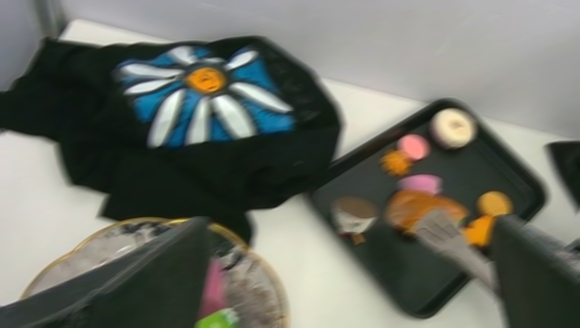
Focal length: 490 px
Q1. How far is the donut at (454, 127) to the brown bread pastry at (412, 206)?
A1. 7.9 in

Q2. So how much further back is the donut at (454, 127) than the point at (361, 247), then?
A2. 4.1 in

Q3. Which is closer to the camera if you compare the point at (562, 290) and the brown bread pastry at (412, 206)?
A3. The point at (562, 290)

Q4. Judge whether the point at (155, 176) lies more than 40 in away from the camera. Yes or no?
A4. No

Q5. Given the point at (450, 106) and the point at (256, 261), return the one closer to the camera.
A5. The point at (256, 261)

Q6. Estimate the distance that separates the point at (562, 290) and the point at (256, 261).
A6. 10.3 in

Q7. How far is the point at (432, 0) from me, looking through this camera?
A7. 25.1 in

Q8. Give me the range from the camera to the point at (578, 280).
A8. 3.4 in

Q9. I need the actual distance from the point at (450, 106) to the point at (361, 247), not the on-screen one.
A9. 11.9 in

